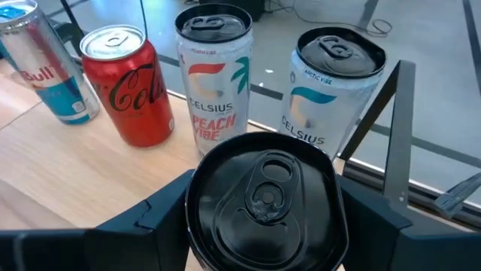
To grasp the red can at <128, 85>, what opening width is needed? Roughly is fine.
~6cm.
Tell me the actual length of the red can at <128, 85>. Roughly is fine.
~13cm.
What's the spatial distance between the red can at <128, 85> and the blue-silver can at <46, 69>? Roughly is fine.
~11cm.
Which is at a greater distance from the camera, the red can at <128, 85> or the blue-silver can at <46, 69>?
The blue-silver can.
